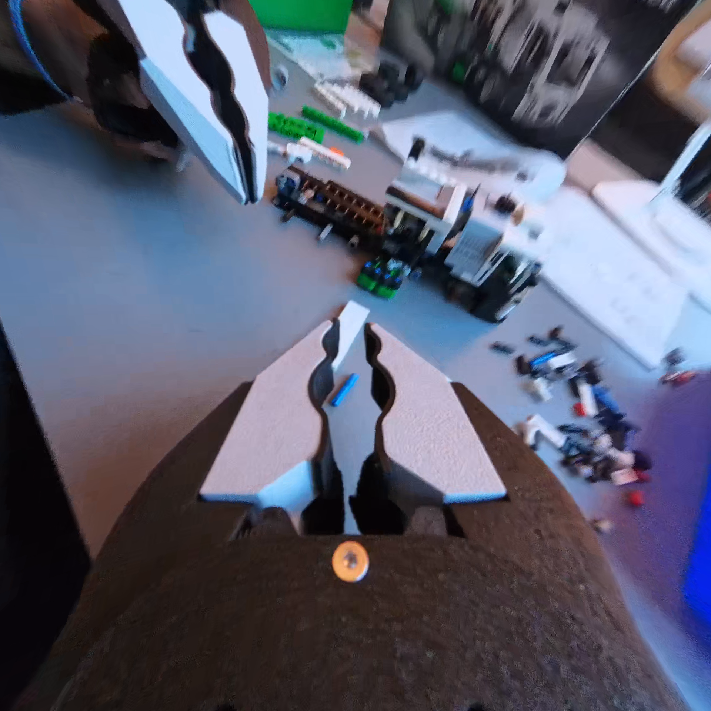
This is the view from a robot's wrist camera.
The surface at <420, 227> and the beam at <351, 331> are 85 mm apart.
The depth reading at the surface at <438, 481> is 66 mm.
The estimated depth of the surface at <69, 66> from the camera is 192 mm.
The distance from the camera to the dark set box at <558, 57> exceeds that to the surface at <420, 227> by 168 mm.
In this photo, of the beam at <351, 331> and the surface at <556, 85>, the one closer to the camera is the beam at <351, 331>.
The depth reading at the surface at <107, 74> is 156 mm.
